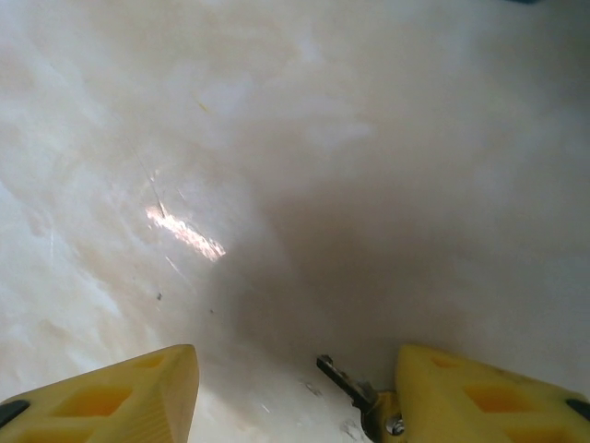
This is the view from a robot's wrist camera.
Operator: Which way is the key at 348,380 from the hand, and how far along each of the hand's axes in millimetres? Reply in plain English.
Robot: 14mm to the right, 8mm down and 1mm forward, gripper frame.
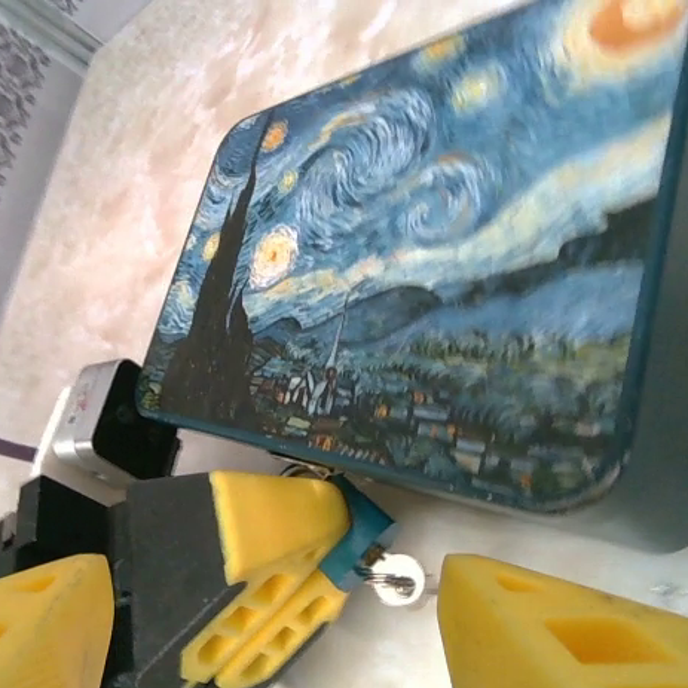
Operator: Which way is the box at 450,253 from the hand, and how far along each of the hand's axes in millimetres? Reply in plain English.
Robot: 43mm to the right, 35mm up and 69mm forward, gripper frame.
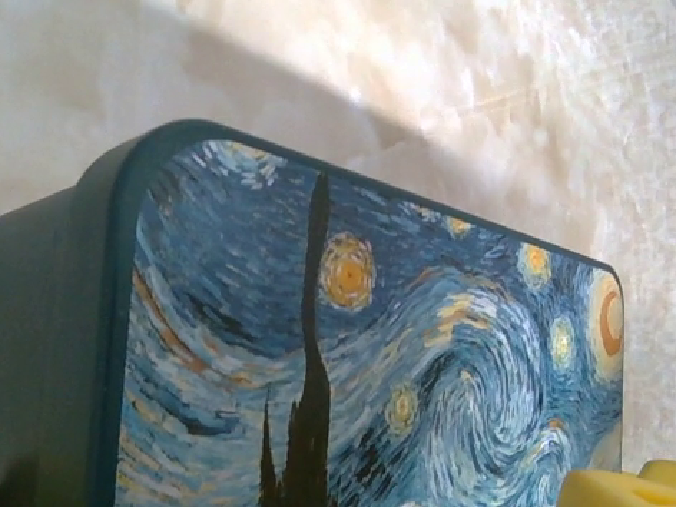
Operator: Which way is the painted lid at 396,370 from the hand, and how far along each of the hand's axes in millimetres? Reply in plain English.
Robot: 21mm to the right, 16mm up and 13mm forward, gripper frame.
